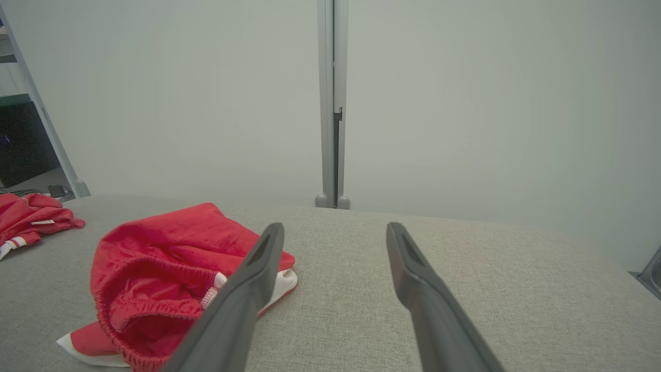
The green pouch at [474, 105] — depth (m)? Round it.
not visible
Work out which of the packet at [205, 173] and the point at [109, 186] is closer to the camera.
not in frame
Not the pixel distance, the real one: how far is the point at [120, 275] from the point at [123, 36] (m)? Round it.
0.83
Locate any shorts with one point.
[170, 268]
